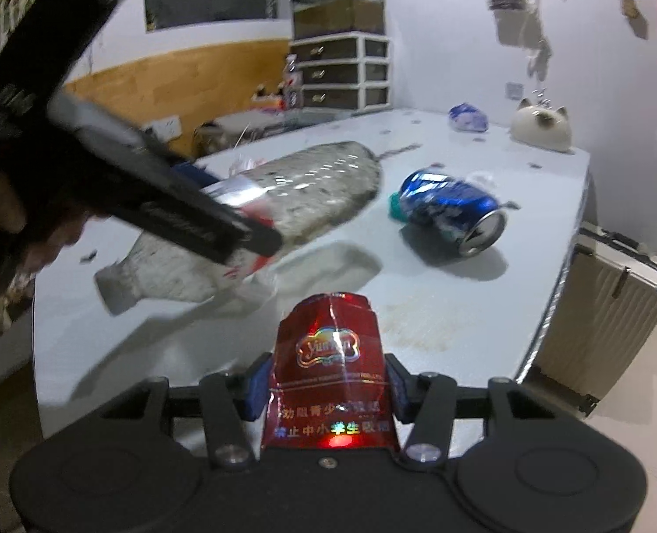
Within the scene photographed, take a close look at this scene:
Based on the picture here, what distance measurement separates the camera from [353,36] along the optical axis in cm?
87.9

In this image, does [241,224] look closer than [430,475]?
No

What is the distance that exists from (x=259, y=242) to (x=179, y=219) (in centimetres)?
6.4

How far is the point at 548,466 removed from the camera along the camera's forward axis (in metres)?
0.042

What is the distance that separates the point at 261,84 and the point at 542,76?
1.142 meters

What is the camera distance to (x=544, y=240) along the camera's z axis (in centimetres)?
30.3

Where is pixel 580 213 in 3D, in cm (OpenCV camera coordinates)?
(36.5, -8.1, 36.5)

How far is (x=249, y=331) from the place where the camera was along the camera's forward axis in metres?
0.224

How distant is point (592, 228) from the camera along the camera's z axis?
0.740 metres

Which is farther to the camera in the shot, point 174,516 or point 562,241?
point 562,241

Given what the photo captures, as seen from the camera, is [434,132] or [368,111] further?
[368,111]

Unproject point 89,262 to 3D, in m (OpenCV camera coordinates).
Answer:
(-0.300, -0.009, 0.330)

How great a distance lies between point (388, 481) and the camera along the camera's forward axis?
0.048 metres

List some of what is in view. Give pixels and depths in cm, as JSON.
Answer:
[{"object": "blue can", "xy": [450, 210], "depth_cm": 25.6}, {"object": "red packet", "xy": [330, 369], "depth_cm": 11.6}]

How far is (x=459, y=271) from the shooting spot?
0.266 m

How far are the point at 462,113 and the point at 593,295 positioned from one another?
61.5cm

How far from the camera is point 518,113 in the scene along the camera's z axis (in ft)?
2.238

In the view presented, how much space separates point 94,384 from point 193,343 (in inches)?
3.42
